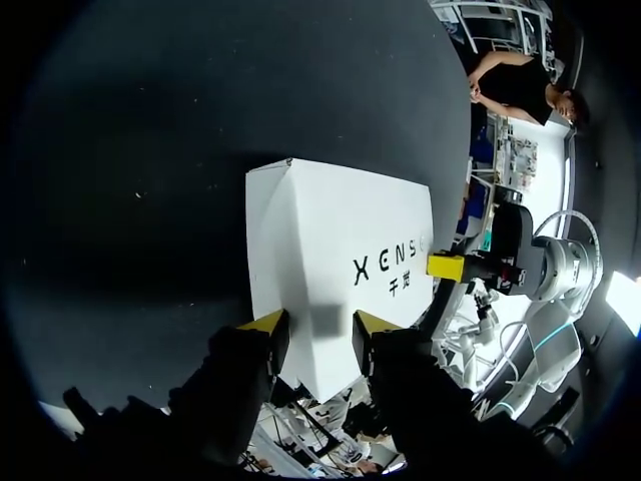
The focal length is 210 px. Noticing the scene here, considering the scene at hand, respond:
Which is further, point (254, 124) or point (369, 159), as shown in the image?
point (369, 159)

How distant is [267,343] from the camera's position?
0.246 ft

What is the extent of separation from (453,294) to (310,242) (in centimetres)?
142.4

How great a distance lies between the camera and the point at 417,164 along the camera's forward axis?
26.7cm

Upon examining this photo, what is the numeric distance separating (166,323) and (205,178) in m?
0.10

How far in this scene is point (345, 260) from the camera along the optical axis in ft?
0.40

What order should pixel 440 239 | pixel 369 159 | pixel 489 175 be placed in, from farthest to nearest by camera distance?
pixel 489 175
pixel 440 239
pixel 369 159

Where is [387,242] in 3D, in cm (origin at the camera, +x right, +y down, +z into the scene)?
(5.1, 0.5, 16.1)

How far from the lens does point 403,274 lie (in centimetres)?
18.8

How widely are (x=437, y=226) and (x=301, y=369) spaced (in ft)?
1.34

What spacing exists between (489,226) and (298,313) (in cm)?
472.0

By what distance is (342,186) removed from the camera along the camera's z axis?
11.9cm

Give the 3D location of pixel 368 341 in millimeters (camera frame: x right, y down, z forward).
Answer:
(20, 46, 82)

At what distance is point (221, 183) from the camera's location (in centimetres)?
11.1

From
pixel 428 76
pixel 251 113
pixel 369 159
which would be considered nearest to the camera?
pixel 251 113

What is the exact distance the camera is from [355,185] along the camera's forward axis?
5.05 inches

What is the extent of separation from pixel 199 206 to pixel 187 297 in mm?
59

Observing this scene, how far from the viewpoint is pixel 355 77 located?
150mm

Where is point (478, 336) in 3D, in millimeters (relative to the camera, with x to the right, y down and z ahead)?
(1049, 678, 1016)

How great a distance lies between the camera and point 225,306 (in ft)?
0.44

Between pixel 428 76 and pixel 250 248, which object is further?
pixel 428 76

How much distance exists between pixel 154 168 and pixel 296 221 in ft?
0.27

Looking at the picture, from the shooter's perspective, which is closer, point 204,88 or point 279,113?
point 204,88
